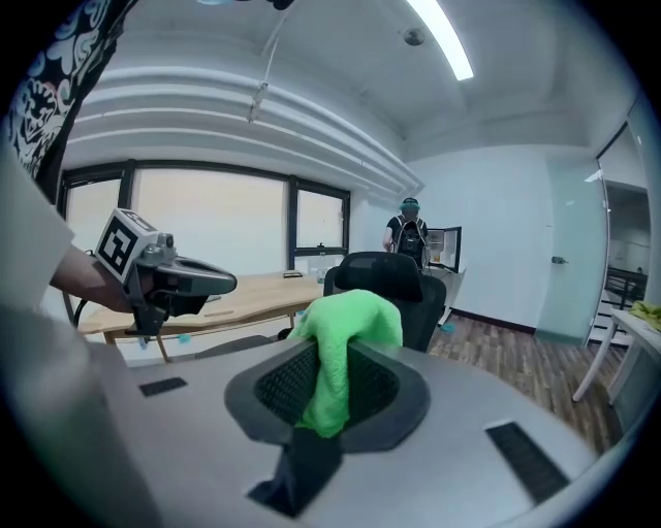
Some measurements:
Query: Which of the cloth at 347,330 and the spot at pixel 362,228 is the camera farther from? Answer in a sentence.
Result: Checking the cloth at 347,330 against the spot at pixel 362,228, the farther from the camera turns out to be the spot at pixel 362,228.
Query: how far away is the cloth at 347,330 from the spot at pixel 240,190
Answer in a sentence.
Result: The distance of the spot at pixel 240,190 from the cloth at 347,330 is about 1.81 meters.
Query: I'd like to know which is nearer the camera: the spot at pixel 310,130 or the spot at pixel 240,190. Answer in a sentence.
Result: Of the spot at pixel 310,130 and the spot at pixel 240,190, the camera is closer to the spot at pixel 310,130.
